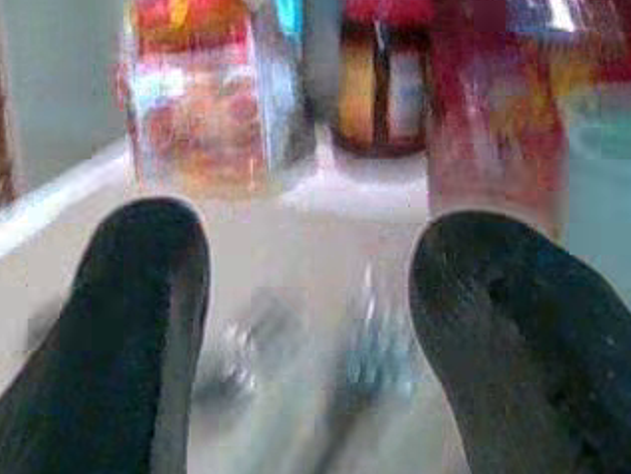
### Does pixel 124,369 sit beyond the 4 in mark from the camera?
No

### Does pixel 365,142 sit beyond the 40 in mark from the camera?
No

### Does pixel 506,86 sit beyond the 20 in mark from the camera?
No

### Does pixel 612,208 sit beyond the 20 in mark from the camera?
No

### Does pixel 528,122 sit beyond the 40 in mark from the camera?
No

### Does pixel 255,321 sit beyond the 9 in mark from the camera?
Yes

